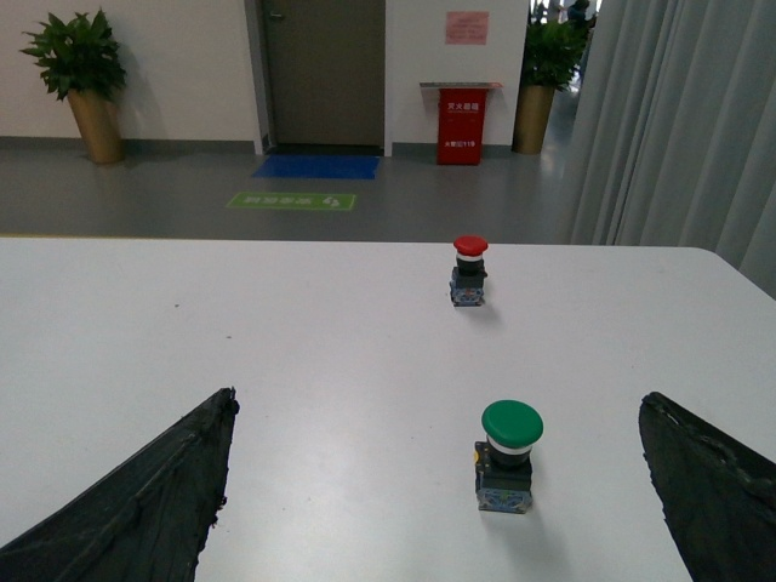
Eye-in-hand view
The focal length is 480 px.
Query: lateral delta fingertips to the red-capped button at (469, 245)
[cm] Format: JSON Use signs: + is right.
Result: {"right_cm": 7.8}
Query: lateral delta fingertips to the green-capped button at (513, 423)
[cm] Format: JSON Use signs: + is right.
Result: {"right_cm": 6.7}
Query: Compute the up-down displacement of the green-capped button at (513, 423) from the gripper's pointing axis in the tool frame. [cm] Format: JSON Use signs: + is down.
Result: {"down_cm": 14.4}
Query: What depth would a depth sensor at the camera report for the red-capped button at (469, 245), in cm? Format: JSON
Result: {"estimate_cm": 52.6}
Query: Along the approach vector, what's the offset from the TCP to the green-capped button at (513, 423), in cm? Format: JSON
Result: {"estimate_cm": 14.0}
